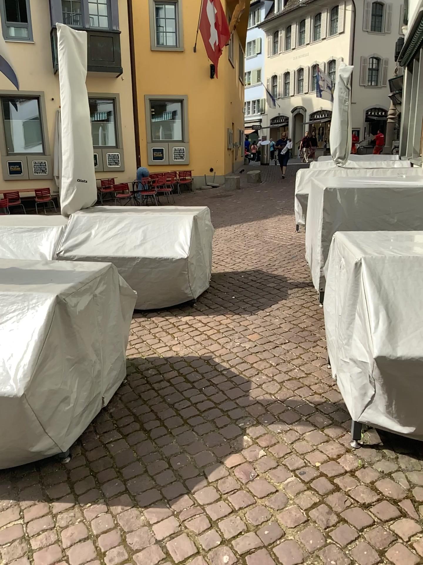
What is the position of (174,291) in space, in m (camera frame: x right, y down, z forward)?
(-0.34, 0.14, 4.31)

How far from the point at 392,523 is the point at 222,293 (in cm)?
309

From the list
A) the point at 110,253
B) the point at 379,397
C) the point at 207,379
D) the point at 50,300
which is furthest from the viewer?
the point at 110,253

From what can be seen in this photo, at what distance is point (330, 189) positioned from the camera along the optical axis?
4035 mm

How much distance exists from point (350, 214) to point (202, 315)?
1.56 metres

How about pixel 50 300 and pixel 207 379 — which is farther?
pixel 207 379

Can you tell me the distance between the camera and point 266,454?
2262mm

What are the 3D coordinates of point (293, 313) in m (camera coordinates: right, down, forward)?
(0.71, 0.32, 4.07)

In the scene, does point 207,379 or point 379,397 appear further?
point 207,379

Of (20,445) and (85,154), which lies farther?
(85,154)

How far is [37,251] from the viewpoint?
4.47 metres

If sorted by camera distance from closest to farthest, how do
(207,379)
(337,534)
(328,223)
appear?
1. (337,534)
2. (207,379)
3. (328,223)

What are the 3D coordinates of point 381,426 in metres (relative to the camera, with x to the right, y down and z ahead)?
(0.78, 0.68, 2.15)

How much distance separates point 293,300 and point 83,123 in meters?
2.61

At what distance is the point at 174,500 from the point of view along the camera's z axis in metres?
2.03

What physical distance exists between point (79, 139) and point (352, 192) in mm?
2590

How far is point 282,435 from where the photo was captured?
94.6 inches

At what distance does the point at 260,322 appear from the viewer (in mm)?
3957

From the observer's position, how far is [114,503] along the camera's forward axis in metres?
2.07

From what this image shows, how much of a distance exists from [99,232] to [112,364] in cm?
191

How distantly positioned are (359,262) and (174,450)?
4.27 ft

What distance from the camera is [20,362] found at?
201 centimetres

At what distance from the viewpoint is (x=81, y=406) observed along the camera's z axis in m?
2.43
